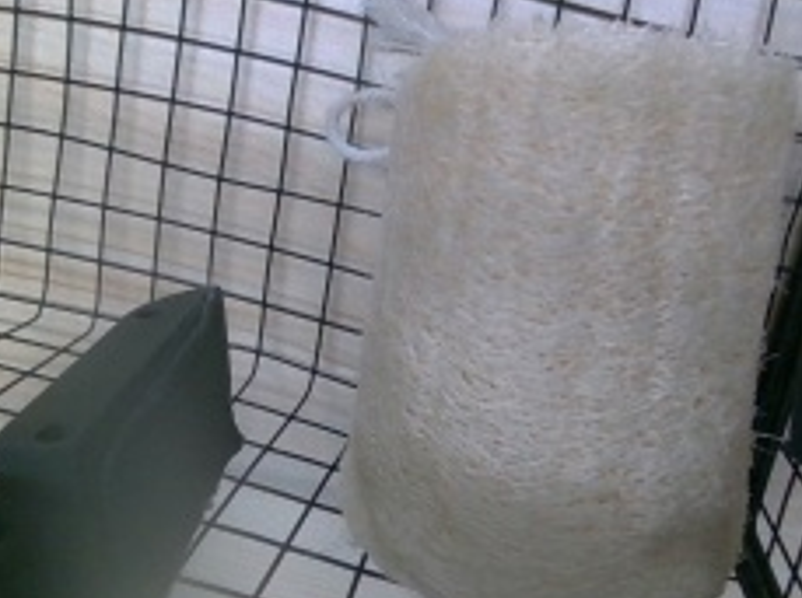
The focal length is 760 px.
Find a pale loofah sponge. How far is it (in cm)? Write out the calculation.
Location: (544, 473)
Edges: (376, 304), (758, 354)
Span in the image = sqrt((758 - 376)^2 + (354 - 304)^2) = 385 px
Physical span ≈ 4.9 cm
Depth = focal length * physical span / span in the image = 760 * 4.9 / 385 = 9.7 cm
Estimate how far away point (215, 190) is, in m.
0.17
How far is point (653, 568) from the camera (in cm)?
10.1
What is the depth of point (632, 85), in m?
0.09
